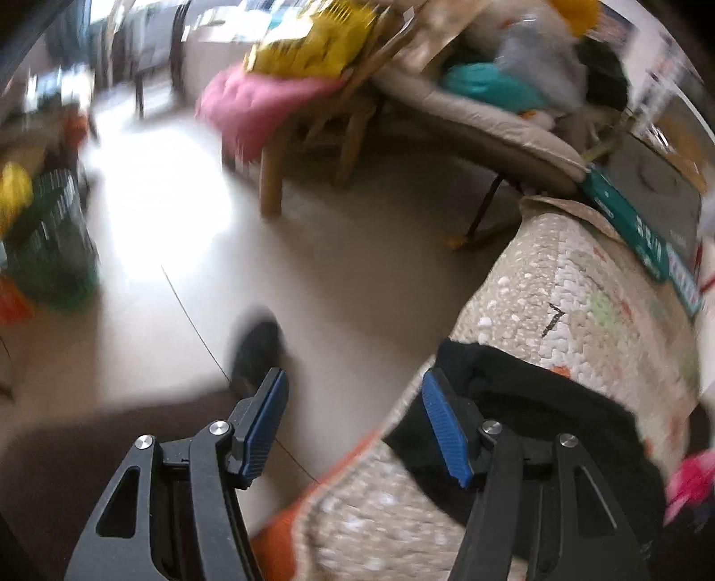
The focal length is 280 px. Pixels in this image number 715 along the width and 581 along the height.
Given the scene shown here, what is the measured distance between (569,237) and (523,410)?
0.37m

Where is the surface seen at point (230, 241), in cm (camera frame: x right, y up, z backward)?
(-31.0, 14.5, -61.9)

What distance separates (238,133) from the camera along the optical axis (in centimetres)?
44.6

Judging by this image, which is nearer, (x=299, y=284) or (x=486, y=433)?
(x=486, y=433)

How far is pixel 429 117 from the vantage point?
1.632 ft

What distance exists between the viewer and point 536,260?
336 millimetres

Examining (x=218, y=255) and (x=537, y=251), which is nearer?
(x=537, y=251)

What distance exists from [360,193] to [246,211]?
0.36m

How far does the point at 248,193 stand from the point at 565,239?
792 mm

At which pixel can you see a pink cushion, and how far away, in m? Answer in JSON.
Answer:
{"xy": [259, 107], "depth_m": 0.417}

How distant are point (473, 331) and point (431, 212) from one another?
69.4cm

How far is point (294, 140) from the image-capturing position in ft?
1.84

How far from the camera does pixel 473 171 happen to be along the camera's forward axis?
115.4cm

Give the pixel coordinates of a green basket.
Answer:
(54, 250)

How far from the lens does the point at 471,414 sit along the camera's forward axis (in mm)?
81

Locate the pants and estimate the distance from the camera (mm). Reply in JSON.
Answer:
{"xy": [536, 402], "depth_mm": 185}

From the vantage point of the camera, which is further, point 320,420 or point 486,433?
point 320,420

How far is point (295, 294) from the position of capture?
58.9cm

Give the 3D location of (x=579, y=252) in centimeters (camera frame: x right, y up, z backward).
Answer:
(38.1, 8.1, -34.9)

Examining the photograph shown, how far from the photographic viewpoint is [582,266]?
1.077 ft
